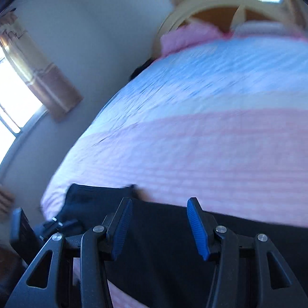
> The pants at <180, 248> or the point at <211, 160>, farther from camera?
The point at <211, 160>
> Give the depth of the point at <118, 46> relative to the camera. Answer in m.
Approximately 1.635 meters
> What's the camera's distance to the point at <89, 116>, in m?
Approximately 1.476 meters
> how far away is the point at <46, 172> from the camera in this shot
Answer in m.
Approximately 1.141 meters
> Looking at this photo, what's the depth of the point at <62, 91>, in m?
Approximately 1.165 meters
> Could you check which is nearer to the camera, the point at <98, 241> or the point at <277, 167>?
The point at <98, 241>
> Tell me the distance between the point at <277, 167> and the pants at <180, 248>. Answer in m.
Approximately 0.170 meters
